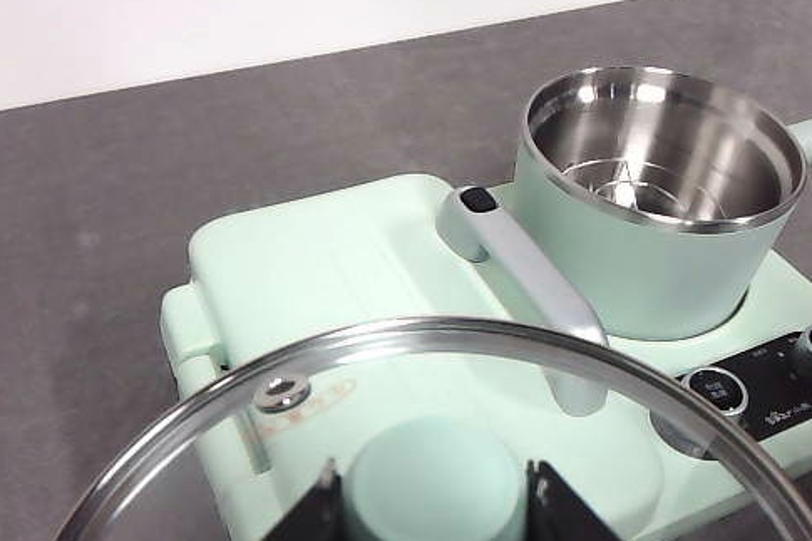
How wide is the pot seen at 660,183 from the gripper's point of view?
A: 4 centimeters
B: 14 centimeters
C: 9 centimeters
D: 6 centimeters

B

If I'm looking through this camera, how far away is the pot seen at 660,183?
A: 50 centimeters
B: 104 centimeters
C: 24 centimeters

A

